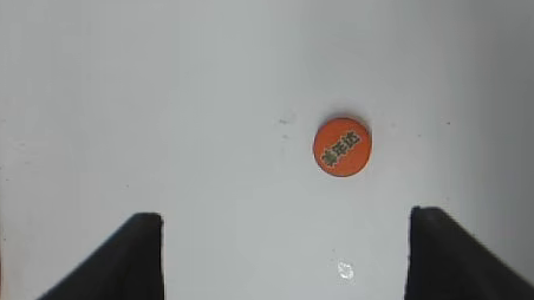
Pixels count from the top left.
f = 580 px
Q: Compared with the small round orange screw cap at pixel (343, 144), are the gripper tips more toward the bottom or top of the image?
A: The gripper tips are nearer the bottom of the image than the small round orange screw cap at pixel (343, 144).
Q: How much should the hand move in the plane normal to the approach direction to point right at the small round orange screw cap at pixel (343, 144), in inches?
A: Move the gripper 1.2 inches right and 1.8 inches down.
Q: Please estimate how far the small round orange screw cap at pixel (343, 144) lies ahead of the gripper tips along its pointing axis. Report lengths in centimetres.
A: 14.8 centimetres more.
